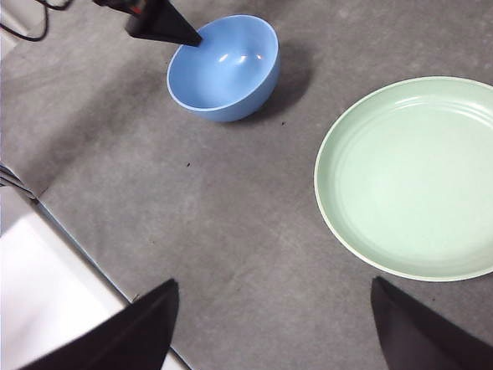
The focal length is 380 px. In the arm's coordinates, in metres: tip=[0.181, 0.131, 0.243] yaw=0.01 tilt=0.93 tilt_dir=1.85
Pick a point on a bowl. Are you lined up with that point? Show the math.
Bowl: pixel (225, 67)
Going straight down, the gripper lands at: (362, 363)
Offset right in the picture ~ -0.131 m
Offset up in the picture ~ 0.346 m
Picture right, in the arm's axes = (cos(yaw), sin(yaw)) = (cos(0.01), sin(0.01)) = (1.000, 0.010)
Picture up, in the arm's axes = (-sin(yaw), cos(yaw)) = (-0.010, 1.000)
Move = offset right * picture right + offset up * picture up = -0.131 * (1.000, 0.010) + 0.346 * (-0.010, 1.000) = (-0.134, 0.345) m
New position = tip + move = (0.181, 0.131) + (-0.134, 0.345) = (0.047, 0.476) m
Length of the move = sqrt((-0.134)**2 + 0.345**2) = 0.370 m
Lined up (within 0.02 m)? 0.370 >= 0.02, so no
